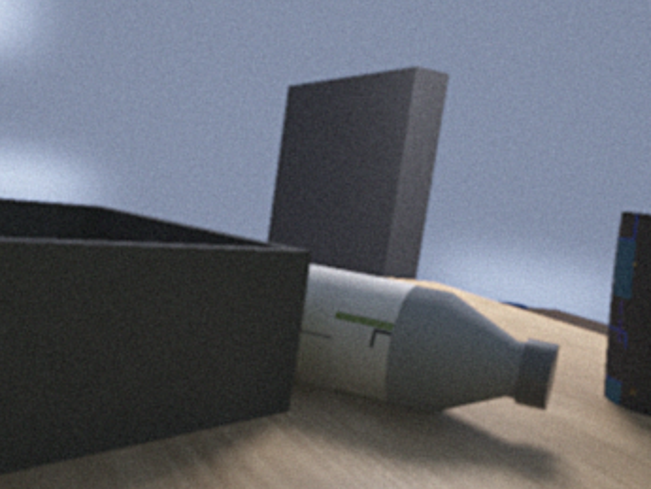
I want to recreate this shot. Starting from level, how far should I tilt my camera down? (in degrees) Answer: 4°
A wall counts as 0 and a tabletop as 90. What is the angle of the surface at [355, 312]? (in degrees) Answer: 31°
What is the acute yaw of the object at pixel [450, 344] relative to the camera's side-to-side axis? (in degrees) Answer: 23°
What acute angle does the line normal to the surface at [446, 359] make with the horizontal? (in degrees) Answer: 5°
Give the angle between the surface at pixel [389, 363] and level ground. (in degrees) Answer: 82°
